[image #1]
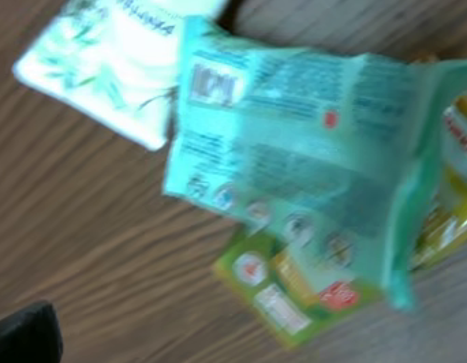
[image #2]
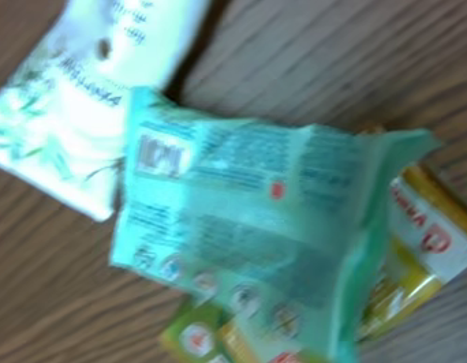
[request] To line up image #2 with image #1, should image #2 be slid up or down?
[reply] Up
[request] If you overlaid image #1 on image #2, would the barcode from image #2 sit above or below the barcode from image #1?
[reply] Below
